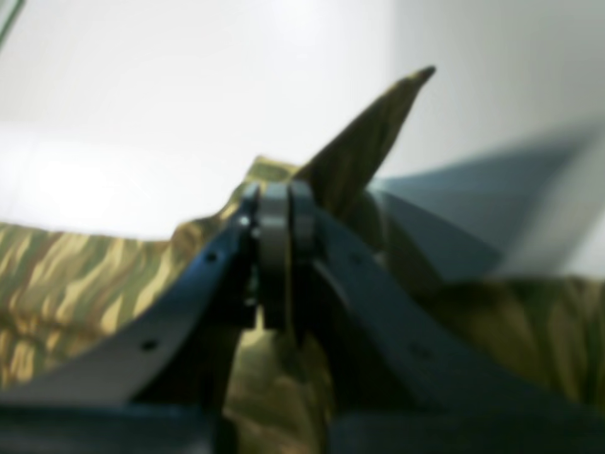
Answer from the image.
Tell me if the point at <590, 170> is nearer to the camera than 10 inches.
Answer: Yep
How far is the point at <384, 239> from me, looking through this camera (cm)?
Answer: Around 19.4 centimeters
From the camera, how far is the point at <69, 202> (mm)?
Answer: Around 319 millimeters
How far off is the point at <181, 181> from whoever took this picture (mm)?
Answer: Around 272 millimeters
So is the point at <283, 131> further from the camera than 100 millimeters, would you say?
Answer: Yep
